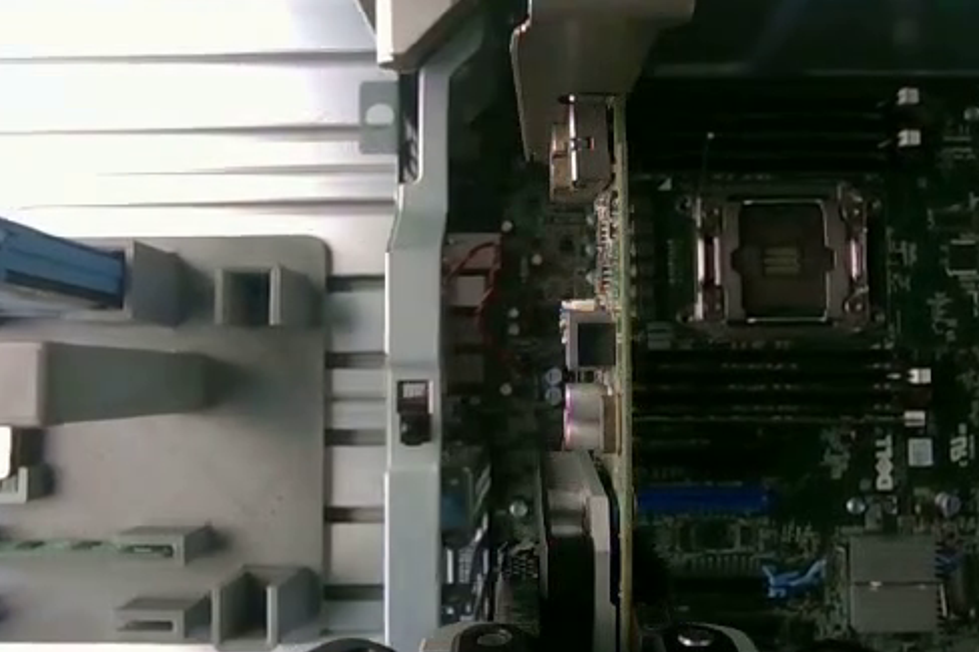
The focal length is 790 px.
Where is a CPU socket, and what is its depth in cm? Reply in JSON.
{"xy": [779, 251], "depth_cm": 38.8}
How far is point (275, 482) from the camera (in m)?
0.403
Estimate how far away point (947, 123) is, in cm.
39.3
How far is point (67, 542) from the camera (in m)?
0.389
